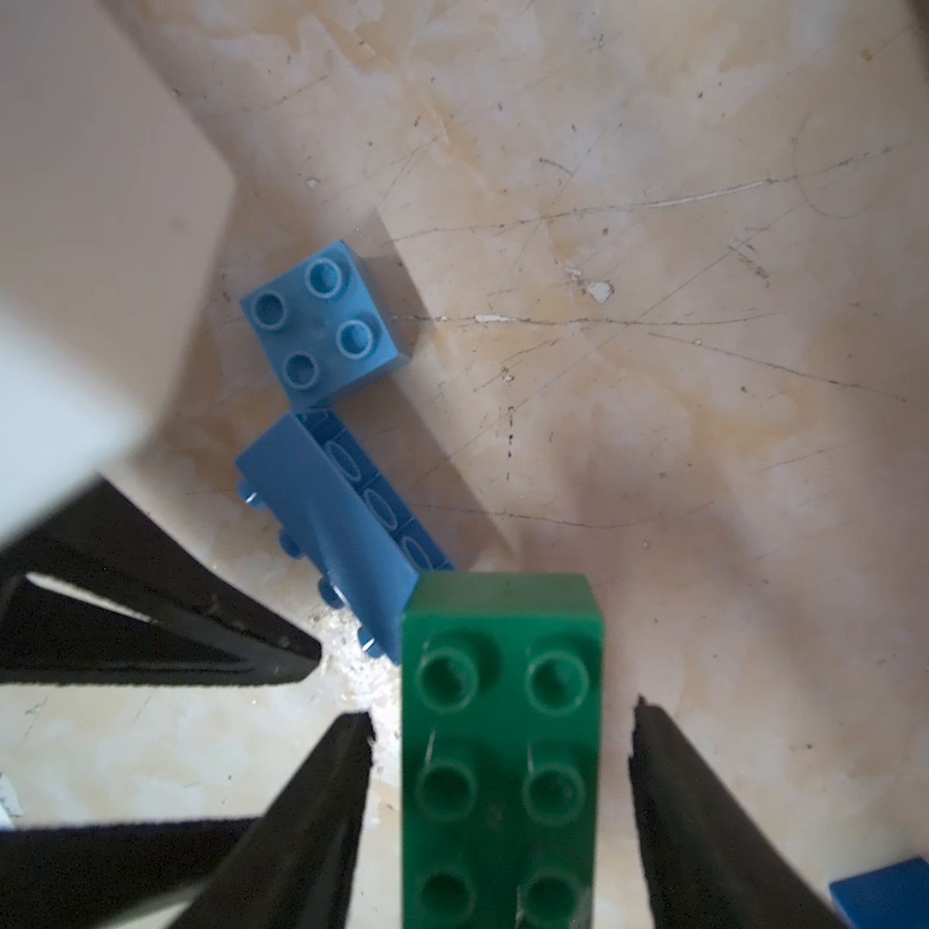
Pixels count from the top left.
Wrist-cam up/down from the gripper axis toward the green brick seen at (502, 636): up
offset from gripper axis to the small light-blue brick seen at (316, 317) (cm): 4.8 left and 5.7 up
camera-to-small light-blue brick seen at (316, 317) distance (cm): 13.8
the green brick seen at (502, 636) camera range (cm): 8.3
